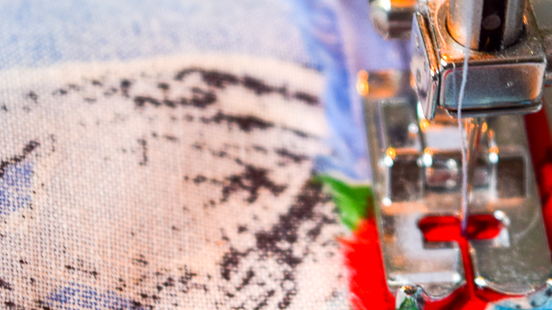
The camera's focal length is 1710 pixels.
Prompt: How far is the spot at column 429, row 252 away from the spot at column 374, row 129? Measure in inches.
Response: 0.6 in

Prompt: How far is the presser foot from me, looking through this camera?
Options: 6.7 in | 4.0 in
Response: 6.7 in

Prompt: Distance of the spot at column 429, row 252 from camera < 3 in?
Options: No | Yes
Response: No

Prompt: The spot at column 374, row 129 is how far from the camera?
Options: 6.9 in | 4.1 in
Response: 6.9 in

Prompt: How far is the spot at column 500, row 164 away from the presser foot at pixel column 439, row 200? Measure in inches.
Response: 0.3 in

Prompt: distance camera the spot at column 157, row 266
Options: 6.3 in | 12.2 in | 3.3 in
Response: 6.3 in

